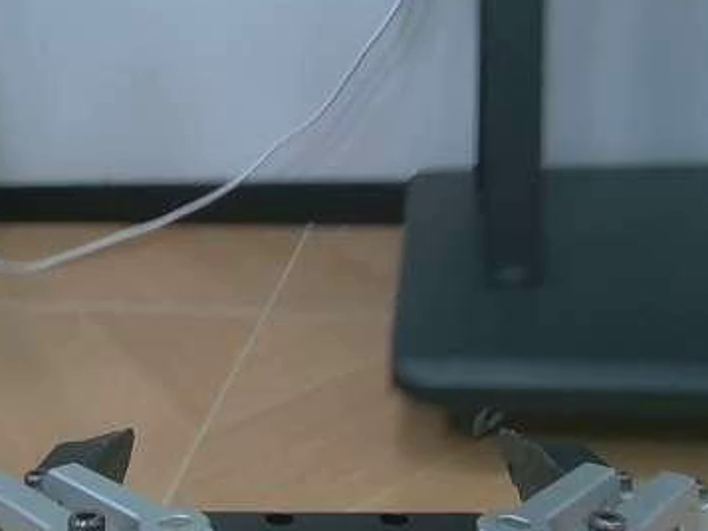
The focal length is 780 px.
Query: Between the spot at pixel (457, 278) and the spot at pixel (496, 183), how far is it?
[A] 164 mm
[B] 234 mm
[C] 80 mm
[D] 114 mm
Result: [C] 80 mm
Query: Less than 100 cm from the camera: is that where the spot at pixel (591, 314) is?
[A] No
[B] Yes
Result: [B] Yes
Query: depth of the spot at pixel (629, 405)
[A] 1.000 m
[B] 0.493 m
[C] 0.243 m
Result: [B] 0.493 m
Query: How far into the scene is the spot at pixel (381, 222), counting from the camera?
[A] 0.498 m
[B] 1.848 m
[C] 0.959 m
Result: [C] 0.959 m
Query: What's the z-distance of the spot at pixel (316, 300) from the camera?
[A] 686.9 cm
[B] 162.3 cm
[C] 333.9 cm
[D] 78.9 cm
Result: [D] 78.9 cm
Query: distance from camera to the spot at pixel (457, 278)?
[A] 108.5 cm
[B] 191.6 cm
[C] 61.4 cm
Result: [C] 61.4 cm
